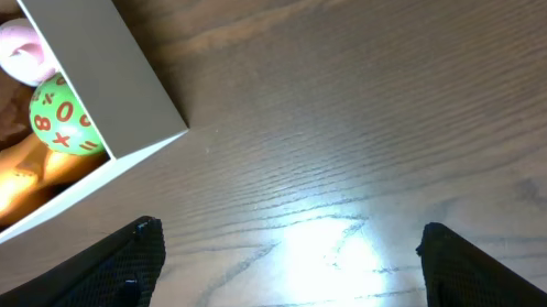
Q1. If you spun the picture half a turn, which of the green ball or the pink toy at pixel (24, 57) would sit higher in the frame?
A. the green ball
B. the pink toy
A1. A

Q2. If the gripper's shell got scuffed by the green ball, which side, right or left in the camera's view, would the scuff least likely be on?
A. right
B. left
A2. A

